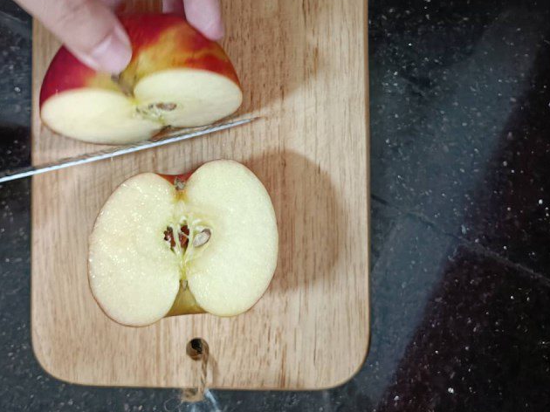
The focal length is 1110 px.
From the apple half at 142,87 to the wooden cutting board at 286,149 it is 6.9 cm.
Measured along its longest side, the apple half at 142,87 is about 7.7 cm.
